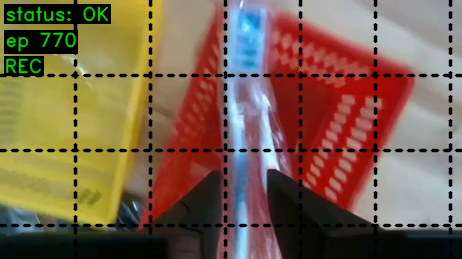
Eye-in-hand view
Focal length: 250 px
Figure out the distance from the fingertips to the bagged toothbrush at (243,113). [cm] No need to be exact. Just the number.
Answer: 3
